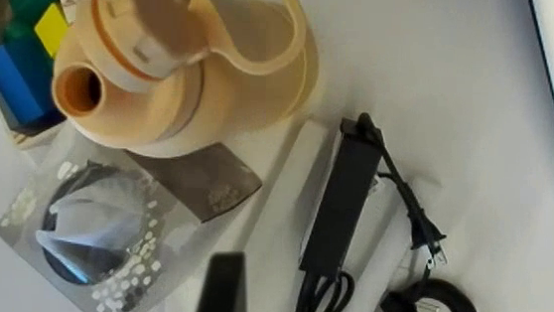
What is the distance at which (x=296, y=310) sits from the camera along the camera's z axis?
0.553m

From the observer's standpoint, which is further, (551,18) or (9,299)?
(9,299)

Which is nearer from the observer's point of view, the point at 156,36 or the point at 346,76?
the point at 156,36

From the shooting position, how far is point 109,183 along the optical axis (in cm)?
48.3

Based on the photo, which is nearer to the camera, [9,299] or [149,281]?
[149,281]

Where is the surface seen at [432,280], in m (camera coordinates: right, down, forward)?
(0.120, 0.097, 0.555)

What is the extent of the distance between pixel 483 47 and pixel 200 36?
0.273 meters

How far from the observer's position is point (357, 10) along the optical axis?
1.807ft

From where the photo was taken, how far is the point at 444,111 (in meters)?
0.546

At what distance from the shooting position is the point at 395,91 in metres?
0.552

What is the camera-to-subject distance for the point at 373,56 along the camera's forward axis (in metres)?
0.553

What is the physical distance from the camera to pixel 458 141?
0.546 metres

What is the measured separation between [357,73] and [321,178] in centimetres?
8.5

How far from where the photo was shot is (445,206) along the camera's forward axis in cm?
55.5

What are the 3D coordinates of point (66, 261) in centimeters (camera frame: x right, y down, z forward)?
(-14.4, 7.3, 50.0)

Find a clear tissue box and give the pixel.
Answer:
(99, 226)

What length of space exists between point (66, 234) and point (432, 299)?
27.6 cm

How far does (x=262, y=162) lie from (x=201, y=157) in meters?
0.058
